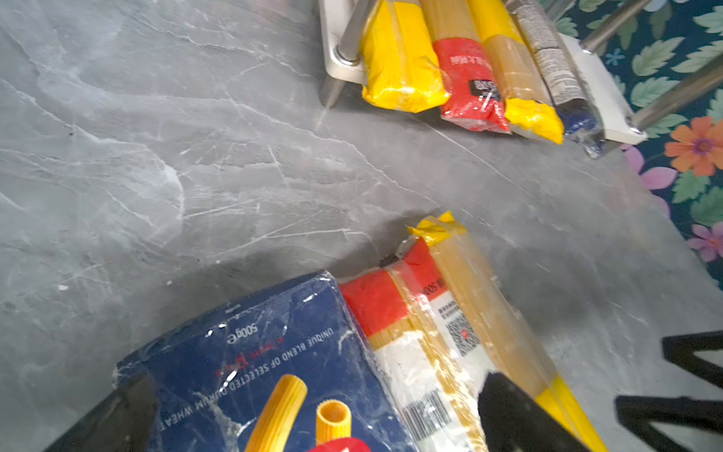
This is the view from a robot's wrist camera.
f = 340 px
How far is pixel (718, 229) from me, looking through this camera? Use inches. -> Approx. 24 inches.
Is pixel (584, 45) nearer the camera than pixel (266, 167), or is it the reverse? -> Pixel (266, 167).
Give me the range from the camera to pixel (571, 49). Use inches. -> Approx. 23 inches.
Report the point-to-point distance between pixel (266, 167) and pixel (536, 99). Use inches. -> Approx. 12 inches.
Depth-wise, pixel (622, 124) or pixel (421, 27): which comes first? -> Pixel (421, 27).
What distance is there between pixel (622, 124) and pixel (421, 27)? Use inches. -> Approx. 14 inches.
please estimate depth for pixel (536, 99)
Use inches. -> Approx. 15 inches.
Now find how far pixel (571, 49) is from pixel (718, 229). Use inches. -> Approx. 14 inches.
